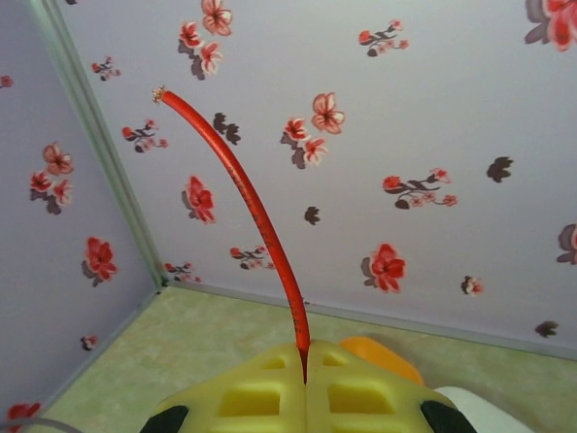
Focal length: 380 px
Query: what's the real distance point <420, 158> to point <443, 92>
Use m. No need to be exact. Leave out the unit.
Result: 0.11
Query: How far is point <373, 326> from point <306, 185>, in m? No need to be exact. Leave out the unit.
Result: 0.31
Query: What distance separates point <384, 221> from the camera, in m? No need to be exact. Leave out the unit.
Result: 0.68
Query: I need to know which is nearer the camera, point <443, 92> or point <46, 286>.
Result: point <443, 92>
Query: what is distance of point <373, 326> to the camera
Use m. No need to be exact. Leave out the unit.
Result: 0.76
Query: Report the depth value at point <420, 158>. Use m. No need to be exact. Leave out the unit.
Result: 0.60
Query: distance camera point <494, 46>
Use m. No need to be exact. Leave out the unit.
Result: 0.48
